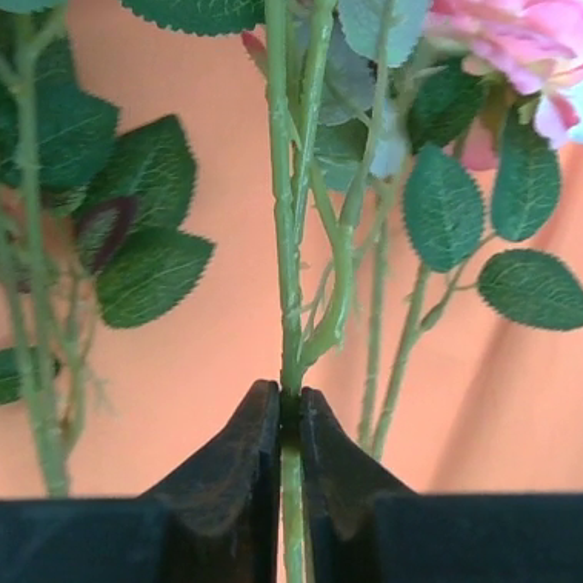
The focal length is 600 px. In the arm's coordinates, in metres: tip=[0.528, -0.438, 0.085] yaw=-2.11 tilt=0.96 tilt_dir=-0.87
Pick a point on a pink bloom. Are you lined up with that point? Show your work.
Pink bloom: pixel (509, 11)
Spot straight below the gripper: (212, 379)
Offset right in the picture ≈ 0.073 m
Offset up in the picture ≈ 0.112 m
Picture right, in the arm's axes = (cos(yaw), sin(yaw)) = (cos(-2.11), sin(-2.11)) = (-0.513, -0.858)
Picture up, in the arm's axes = (-sin(yaw), cos(yaw)) = (0.858, -0.513)
Move = offset right * picture right + offset up * picture up = 0.073 * (-0.513, -0.858) + 0.112 * (0.858, -0.513) = (0.059, -0.120) m
Goal = tip + move = (0.528, -0.438) + (0.059, -0.120) = (0.587, -0.558) m
Distance to move = sqrt(0.059^2 + (-0.120)^2) = 0.134 m
Lined up (within 0.02 m)? 0.134 >= 0.02, so no
